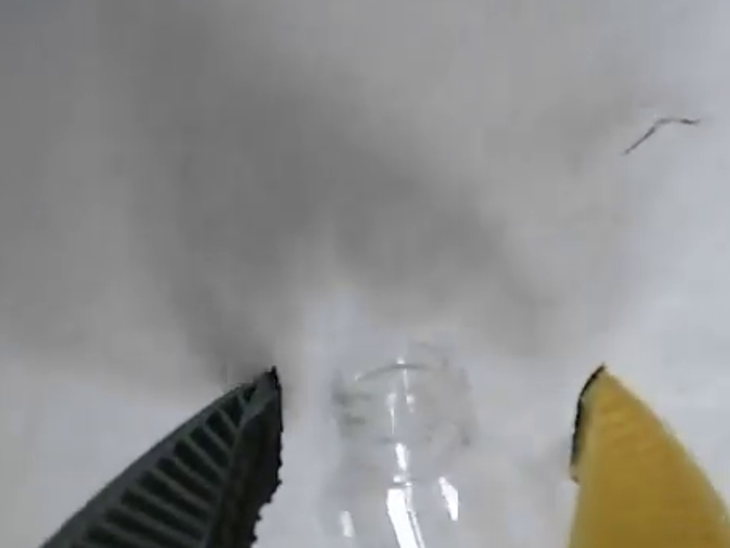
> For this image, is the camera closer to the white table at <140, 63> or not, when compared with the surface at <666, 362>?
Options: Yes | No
Yes
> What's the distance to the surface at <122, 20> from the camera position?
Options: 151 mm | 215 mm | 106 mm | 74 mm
106 mm
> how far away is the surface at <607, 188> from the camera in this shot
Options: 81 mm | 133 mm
133 mm
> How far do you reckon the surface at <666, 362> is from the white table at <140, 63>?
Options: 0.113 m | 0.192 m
0.113 m
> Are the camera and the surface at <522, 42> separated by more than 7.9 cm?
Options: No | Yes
Yes
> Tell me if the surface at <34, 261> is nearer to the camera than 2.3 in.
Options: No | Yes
No
